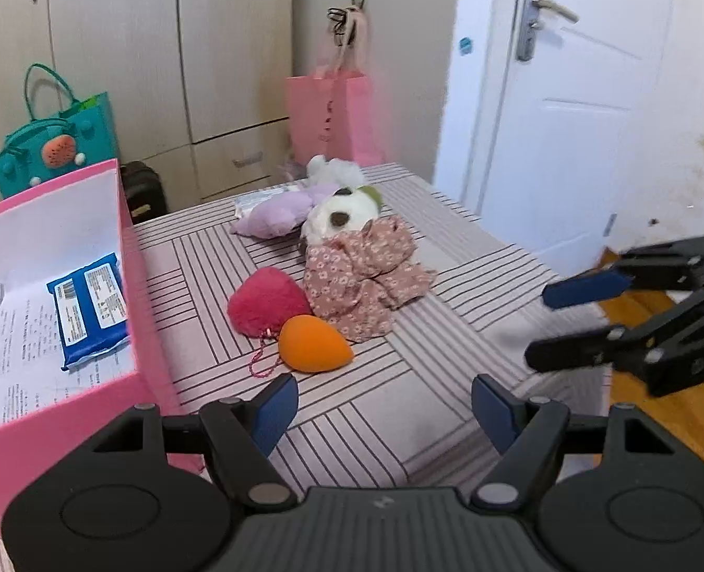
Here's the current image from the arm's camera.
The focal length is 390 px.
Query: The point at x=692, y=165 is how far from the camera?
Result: 91.2 cm
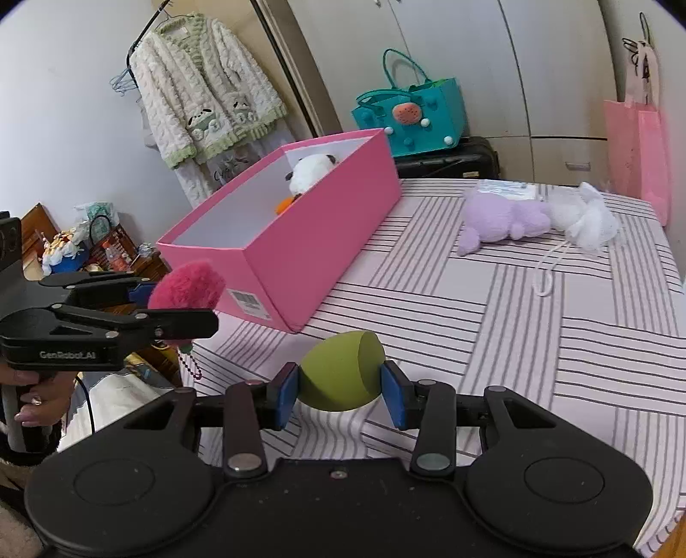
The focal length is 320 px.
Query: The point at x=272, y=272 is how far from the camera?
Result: 27.8 cm
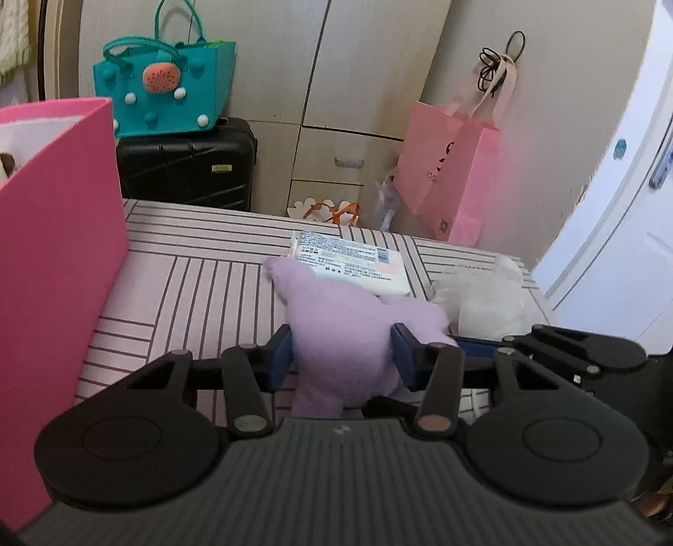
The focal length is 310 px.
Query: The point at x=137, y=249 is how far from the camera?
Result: 19.4 cm
